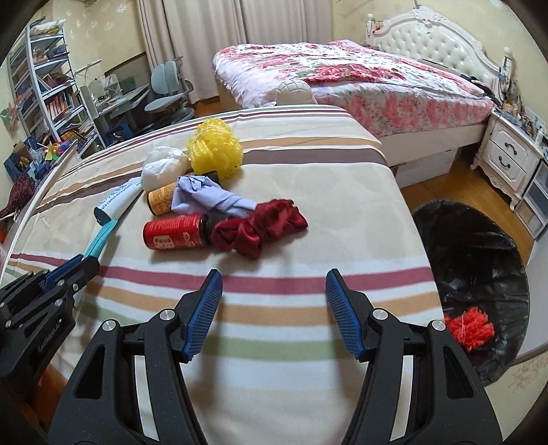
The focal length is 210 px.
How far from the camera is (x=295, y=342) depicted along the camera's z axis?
10.4 cm

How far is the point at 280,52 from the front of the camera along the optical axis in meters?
1.18

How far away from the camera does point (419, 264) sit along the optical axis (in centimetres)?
12.5

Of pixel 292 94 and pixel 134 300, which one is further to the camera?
pixel 292 94

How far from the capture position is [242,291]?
128 mm

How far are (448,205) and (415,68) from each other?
134.2 cm

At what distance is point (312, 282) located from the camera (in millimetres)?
128

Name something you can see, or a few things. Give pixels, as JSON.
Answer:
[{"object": "bin", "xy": [479, 260]}]

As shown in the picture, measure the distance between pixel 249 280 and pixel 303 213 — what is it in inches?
2.66

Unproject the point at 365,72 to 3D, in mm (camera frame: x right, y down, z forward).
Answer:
(311, -508, 540)

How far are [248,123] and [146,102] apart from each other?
2.62 m

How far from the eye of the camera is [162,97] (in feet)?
6.22

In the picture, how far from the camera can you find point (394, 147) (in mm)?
723

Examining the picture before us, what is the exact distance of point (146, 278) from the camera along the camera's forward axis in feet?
0.46

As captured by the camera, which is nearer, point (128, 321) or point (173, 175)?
point (128, 321)

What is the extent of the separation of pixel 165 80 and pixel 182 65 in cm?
34.0

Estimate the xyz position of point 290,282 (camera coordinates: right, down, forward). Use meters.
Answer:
(0.010, 0.039, 0.129)

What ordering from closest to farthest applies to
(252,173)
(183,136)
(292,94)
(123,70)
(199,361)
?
(199,361), (252,173), (183,136), (292,94), (123,70)
